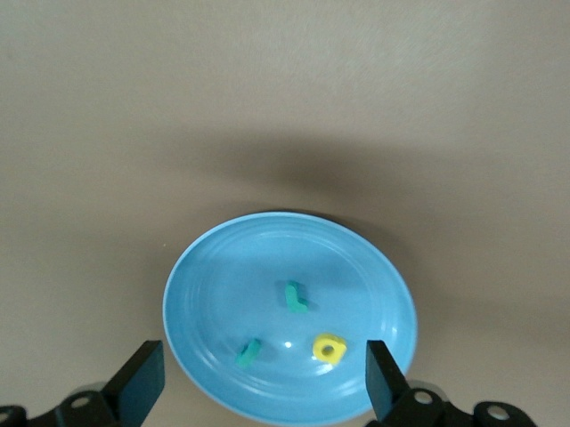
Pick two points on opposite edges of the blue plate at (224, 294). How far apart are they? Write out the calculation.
Real size: about 19.5 cm
Opposite edges: (164, 318), (415, 318)
Size in the image = 415 - 164 = 251 px
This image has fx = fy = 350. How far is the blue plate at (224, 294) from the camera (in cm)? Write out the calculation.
Depth = focal length * real size / size in the image = 350 * 19.5 / 251 = 27.2 cm
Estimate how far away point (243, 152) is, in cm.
25.1
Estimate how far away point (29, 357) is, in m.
0.35
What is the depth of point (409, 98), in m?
0.23
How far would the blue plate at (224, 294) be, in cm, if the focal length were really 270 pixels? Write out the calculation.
Depth = focal length * real size / size in the image = 270 * 19.5 / 251 = 21.0 cm
